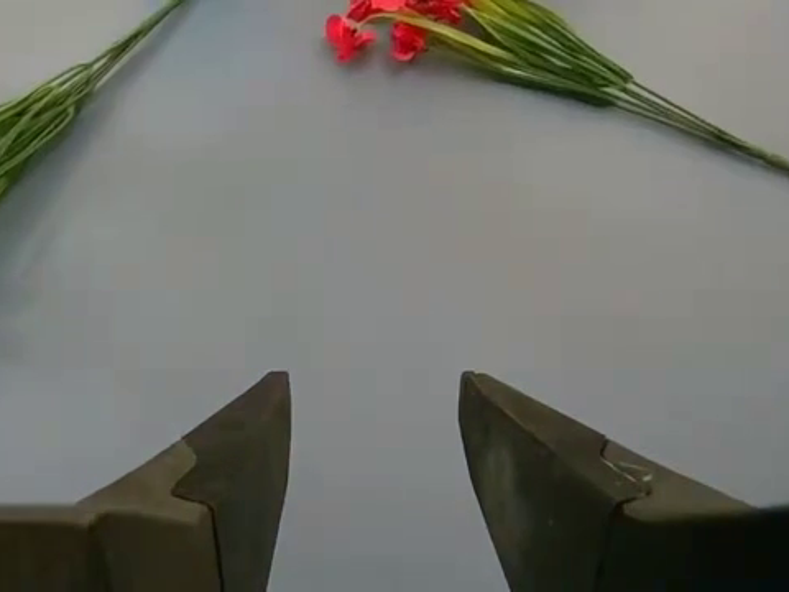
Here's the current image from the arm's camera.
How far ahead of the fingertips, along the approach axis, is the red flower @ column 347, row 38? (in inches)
10.2

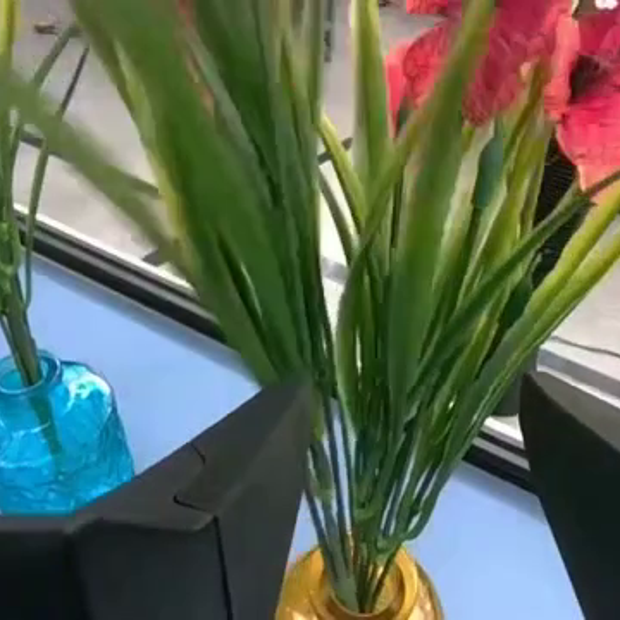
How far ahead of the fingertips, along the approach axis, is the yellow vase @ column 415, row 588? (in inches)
1.2

